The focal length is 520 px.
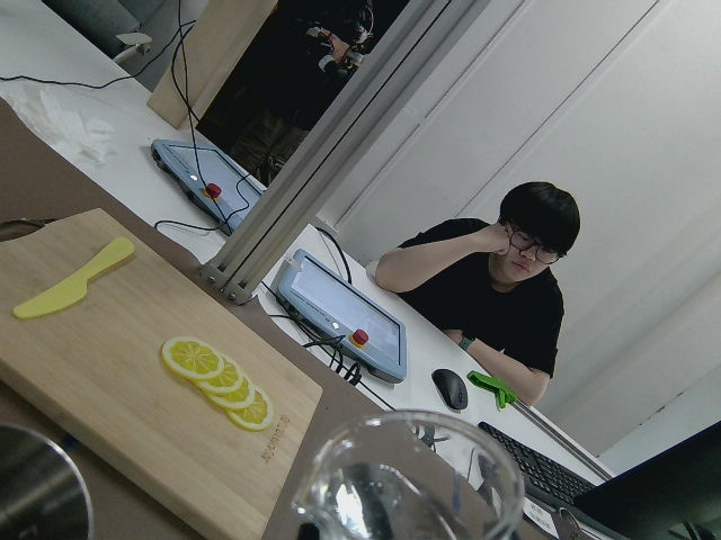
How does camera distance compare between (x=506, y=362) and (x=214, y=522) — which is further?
(x=506, y=362)

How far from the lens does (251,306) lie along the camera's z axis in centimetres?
65.5

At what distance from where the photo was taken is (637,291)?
2.448 meters

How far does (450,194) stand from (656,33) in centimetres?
107.4

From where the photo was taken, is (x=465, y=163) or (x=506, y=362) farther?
(x=465, y=163)

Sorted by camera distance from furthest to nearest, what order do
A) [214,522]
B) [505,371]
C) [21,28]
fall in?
[505,371]
[21,28]
[214,522]

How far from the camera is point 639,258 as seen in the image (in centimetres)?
249.5

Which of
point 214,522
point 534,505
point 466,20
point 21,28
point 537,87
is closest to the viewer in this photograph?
point 214,522

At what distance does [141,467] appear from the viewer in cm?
38.3

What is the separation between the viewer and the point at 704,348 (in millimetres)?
2056

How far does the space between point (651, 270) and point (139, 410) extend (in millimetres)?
2578

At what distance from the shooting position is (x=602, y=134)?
2328 mm

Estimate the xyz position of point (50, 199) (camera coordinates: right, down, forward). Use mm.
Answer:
(-339, -75, 565)

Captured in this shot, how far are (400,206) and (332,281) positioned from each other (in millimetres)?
1518

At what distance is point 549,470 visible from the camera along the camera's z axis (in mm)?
1133

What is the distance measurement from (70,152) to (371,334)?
60.7cm

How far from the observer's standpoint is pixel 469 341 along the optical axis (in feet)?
4.643

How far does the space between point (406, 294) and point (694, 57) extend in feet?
5.789

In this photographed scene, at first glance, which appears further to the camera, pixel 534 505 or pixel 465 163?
pixel 465 163

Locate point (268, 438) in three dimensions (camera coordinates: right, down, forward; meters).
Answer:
(-0.088, 0.161, 0.493)

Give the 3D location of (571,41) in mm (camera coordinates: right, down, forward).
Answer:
(893, -968, 2213)

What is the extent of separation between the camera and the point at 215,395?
47.8 centimetres

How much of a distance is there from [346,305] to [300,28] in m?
0.829
